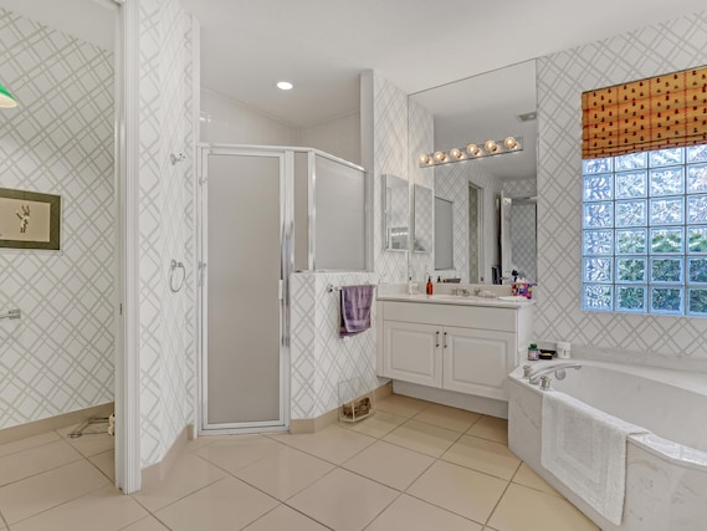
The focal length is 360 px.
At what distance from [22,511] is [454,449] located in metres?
2.27

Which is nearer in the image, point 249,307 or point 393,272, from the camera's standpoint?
point 249,307

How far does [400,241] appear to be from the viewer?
3.40 m

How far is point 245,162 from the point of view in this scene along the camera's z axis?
2.52 meters

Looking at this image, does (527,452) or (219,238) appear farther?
(219,238)

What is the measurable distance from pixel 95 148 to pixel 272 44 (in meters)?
1.59

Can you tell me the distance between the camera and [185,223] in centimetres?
235

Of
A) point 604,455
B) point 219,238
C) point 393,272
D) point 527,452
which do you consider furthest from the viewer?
point 393,272

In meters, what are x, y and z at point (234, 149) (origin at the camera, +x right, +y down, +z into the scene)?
(-0.83, -0.80, 2.50)

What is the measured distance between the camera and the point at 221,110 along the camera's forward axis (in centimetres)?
356

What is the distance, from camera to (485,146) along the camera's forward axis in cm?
311

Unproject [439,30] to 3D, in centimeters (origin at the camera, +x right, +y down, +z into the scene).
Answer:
(61, -166, 253)

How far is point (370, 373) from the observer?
310cm

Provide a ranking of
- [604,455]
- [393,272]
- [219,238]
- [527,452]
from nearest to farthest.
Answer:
[604,455], [527,452], [219,238], [393,272]

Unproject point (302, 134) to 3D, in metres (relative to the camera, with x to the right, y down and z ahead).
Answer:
(-0.62, -1.60, 4.41)

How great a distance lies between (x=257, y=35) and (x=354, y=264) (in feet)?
6.14

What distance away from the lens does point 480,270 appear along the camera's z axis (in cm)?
317

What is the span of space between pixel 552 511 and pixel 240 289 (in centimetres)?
216

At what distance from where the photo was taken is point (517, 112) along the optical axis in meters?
2.93

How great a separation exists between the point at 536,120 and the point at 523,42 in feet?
1.85

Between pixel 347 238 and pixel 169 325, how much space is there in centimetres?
146

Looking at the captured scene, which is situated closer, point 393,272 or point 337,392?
point 337,392

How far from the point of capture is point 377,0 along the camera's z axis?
2.25 meters
